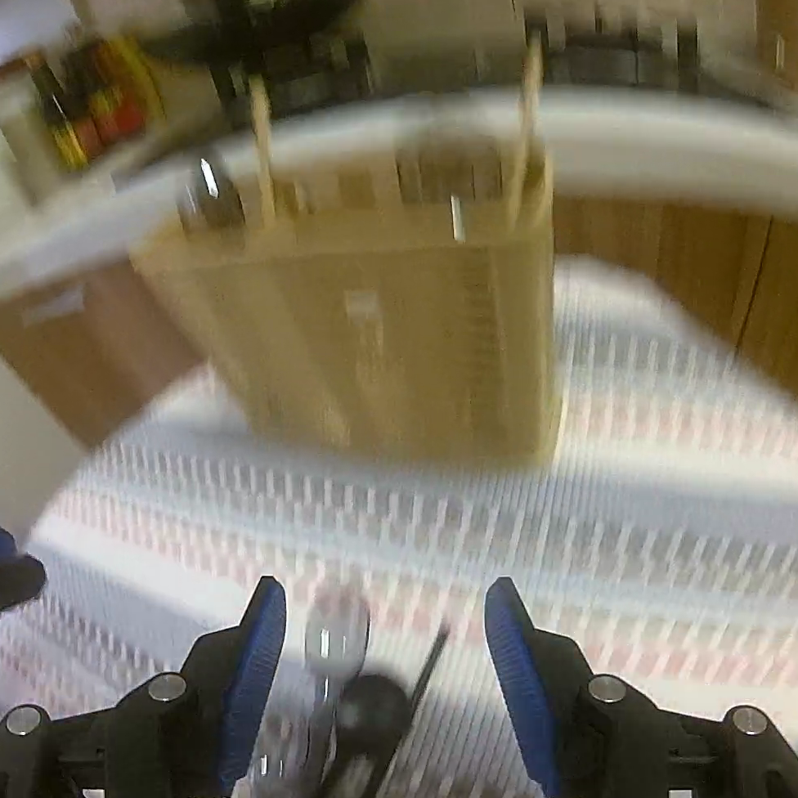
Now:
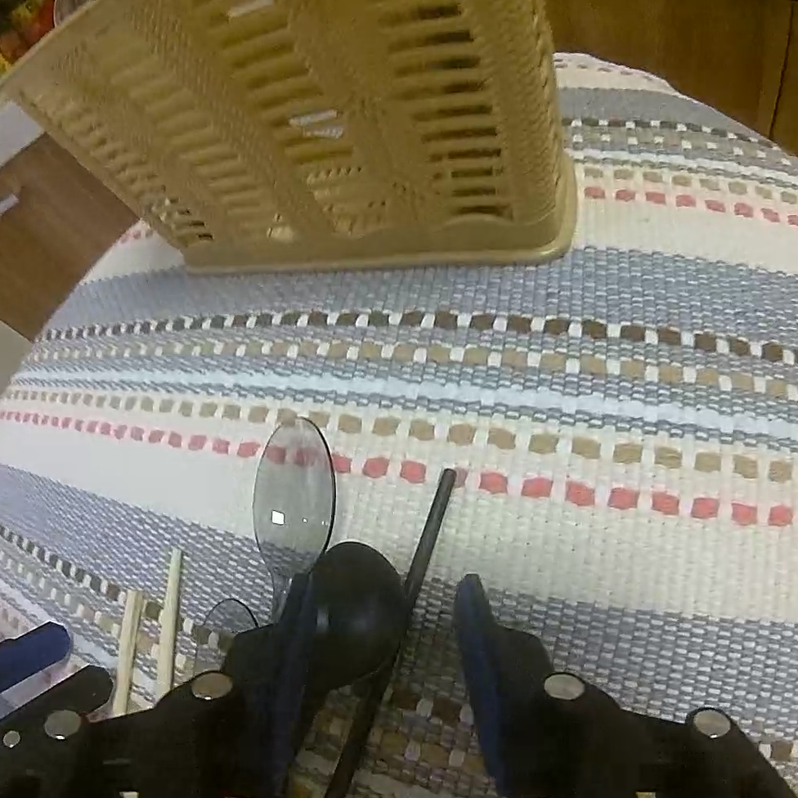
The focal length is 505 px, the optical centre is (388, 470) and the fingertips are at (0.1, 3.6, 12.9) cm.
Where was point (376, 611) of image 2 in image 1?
[392, 711]
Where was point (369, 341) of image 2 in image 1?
[397, 516]
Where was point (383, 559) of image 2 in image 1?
[394, 683]
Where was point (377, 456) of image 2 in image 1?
[397, 607]
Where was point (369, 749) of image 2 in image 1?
out of view
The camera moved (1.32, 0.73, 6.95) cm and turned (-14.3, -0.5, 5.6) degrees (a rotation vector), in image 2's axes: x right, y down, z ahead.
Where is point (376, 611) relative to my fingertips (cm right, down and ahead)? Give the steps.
Match in image 1: (392, 711)
Lens distortion: too large to triangulate
Depth by eye ≈ 12.9 cm
Right of the camera = (x - centre x) * depth / focal length = (376 - 388) * 12.9 / 505 = -0.3 cm
Down from the camera = (y - centre y) * depth / focal length = (611 - 470) * 12.9 / 505 = 3.6 cm
From the fingertips = (right, down, depth) - fingertips = (-0.3, 3.6, 12.9) - (0.1, 3.6, 12.9) = (-0.4, 0.0, 0.0) cm
Between the fingers? yes
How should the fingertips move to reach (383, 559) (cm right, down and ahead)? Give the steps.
Match in image 1: (394, 683)
Lens distortion: too large to triangulate
Depth by eye ≈ 14.2 cm
Right of the camera = (x - centre x) * depth / focal length = (383 - 388) * 14.2 / 505 = -0.1 cm
Down from the camera = (y - centre y) * depth / focal length = (559 - 470) * 14.2 / 505 = 2.5 cm
From the fingertips = (right, down, depth) - fingertips = (-0.1, 2.5, 14.2) - (0.1, 3.6, 12.9) = (-0.2, -1.1, 1.3) cm
Between the fingers? no
